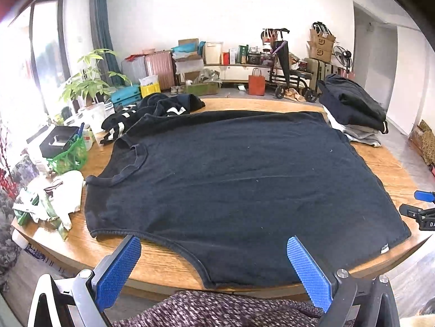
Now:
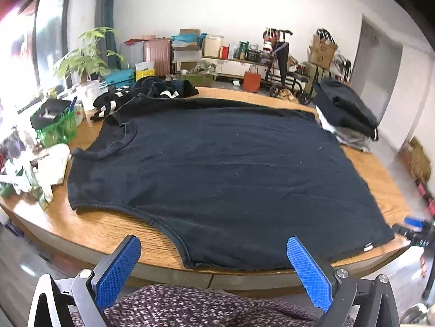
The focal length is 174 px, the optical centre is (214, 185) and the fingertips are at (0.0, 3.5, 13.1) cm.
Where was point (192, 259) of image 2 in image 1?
[211, 279]
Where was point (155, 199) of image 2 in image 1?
[172, 223]
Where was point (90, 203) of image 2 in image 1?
[108, 230]
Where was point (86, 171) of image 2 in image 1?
[102, 199]
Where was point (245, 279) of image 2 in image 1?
[264, 294]
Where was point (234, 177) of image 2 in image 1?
[248, 193]
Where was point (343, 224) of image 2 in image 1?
[358, 229]
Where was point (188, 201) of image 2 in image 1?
[205, 223]
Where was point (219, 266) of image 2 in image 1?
[239, 284]
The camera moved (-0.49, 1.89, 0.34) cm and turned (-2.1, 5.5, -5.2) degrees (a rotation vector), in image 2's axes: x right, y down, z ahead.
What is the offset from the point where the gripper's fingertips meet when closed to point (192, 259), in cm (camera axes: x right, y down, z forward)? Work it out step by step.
Same point in image 1: (211, 279)
Lens distortion: too large to triangulate
Estimated depth ~ 17.4 cm
Right of the camera ~ -2.4 cm
Down from the camera ~ 8.0 cm
Offset = (right, down, depth) - fingertips = (-2.4, 8.0, 17.4) - (0.0, 3.5, 13.1) = (-2.4, 4.5, 4.3) cm
Would the fingertips close on that exact spot? no
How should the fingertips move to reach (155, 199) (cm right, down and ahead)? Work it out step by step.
Same point in image 1: (172, 223)
Lens distortion: small
Without the rotation = (172, 223) rotated by (2.1, -5.5, 5.2) degrees = (151, 213)
Shift in y = 213 - 199 = 14 px
Pixels from centre = 213 - 185 = 28 px
Depth = (focal length * move down - pixels from centre * move ahead) / shift = (174 * 1.89 - 28 * 0.34) / 14 = (328.86 - 9.52) / 14 = 319.34 / 14 = 22.8 cm
Right of the camera ~ -8.1 cm
Down from the camera ~ 2.0 cm
Offset = (right, down, depth) - fingertips = (-8.1, 2.0, 22.8) - (0.0, 3.5, 13.1) = (-8.1, -1.5, 9.7) cm
Would the fingertips close on that exact spot? no
